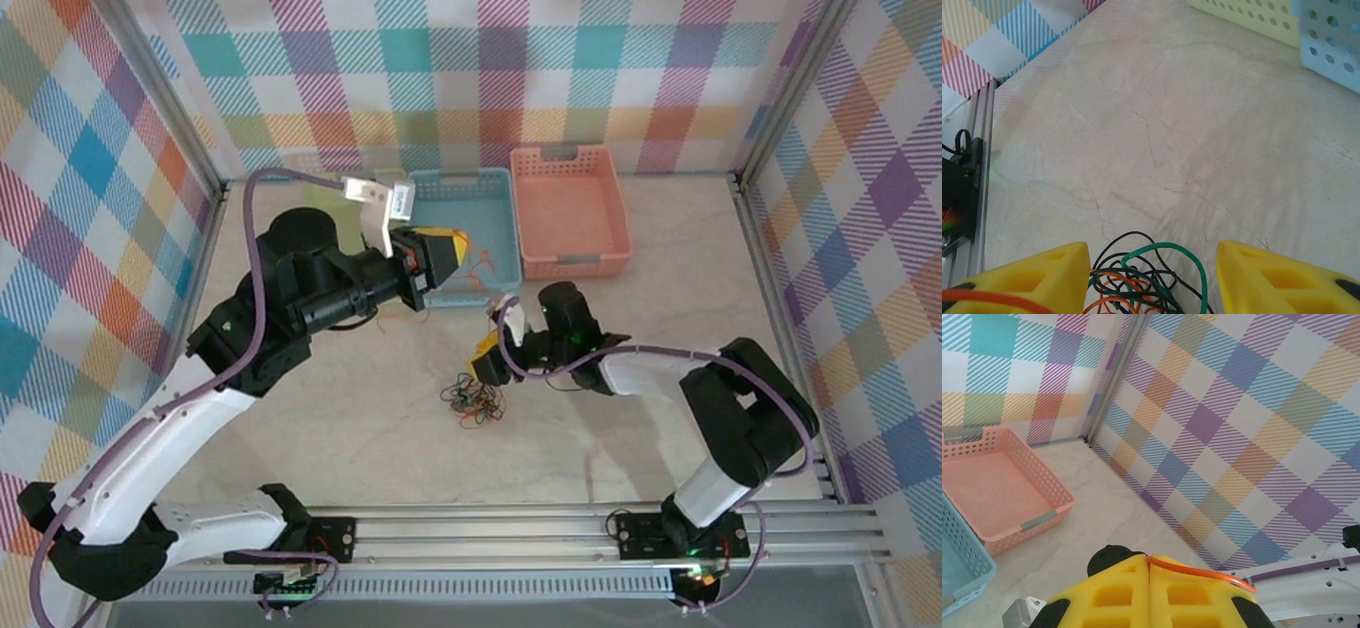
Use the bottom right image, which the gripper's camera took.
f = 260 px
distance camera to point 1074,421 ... 877 mm
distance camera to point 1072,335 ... 651 mm
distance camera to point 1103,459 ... 988 mm
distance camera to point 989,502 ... 562 mm
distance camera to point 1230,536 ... 772 mm
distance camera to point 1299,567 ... 296 mm
